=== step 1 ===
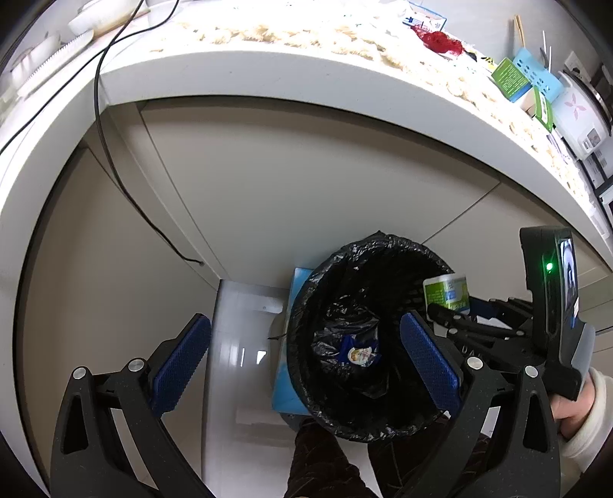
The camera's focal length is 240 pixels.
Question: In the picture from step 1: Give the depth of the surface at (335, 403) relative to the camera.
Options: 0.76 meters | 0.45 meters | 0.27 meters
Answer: 0.27 meters

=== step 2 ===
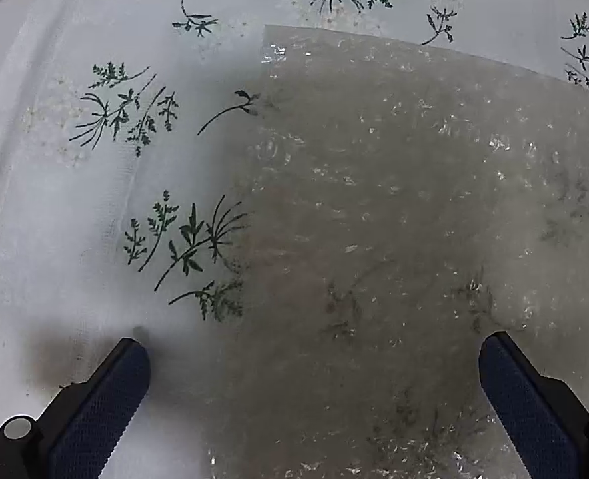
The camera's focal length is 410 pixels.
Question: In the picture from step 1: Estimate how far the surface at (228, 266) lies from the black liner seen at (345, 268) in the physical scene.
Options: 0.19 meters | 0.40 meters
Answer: 0.40 meters

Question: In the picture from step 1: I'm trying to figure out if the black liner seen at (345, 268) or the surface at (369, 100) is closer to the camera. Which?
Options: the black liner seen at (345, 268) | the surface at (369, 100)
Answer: the surface at (369, 100)

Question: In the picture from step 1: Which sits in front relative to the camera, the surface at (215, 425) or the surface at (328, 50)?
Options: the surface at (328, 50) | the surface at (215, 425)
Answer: the surface at (328, 50)

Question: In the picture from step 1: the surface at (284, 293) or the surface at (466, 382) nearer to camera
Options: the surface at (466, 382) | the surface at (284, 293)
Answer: the surface at (466, 382)

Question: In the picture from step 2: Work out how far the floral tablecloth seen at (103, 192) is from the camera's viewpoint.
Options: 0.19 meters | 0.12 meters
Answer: 0.12 meters

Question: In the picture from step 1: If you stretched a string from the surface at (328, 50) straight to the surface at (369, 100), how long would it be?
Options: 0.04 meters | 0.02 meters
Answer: 0.04 meters

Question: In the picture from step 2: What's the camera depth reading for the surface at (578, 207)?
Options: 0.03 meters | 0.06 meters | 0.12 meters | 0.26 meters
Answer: 0.12 meters

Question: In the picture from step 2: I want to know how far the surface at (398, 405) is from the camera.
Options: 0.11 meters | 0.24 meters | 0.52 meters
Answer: 0.11 meters

